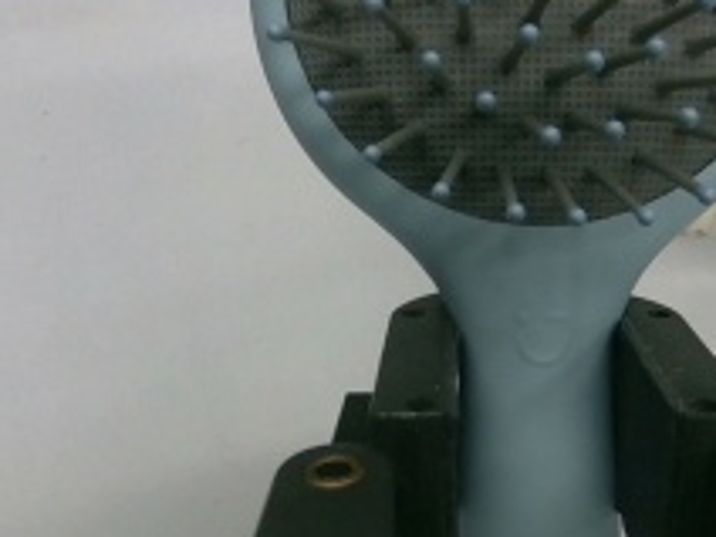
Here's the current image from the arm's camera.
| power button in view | No |
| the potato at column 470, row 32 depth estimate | Not in the image |
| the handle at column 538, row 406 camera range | 8.2 cm |
